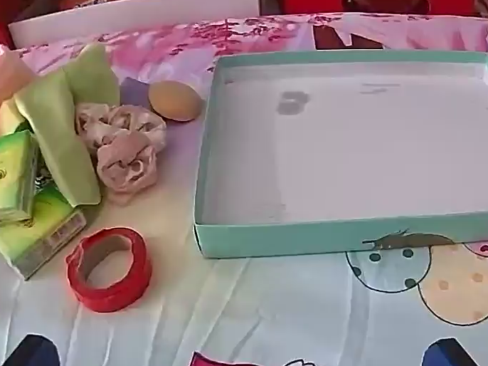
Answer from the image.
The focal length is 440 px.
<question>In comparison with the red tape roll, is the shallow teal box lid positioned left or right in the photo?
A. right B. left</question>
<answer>A</answer>
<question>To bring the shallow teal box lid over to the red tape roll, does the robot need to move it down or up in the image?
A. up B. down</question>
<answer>B</answer>
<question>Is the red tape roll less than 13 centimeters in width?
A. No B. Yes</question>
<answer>B</answer>
